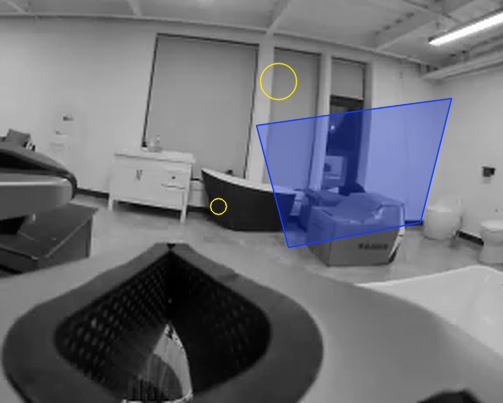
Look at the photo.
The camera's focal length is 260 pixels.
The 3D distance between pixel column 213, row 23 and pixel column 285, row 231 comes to 3.01 m.
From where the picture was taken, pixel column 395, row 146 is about 4.37 m away.
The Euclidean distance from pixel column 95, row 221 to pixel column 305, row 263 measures 2.31 m.
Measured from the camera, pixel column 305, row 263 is 2.84 m away.
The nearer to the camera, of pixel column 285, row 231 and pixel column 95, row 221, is pixel column 95, row 221.
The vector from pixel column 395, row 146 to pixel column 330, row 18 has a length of 2.33 m.
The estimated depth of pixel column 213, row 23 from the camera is 3.10 m.
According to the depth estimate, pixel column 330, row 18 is 3.13 m from the camera.
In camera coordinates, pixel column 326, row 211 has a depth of 3.05 m.
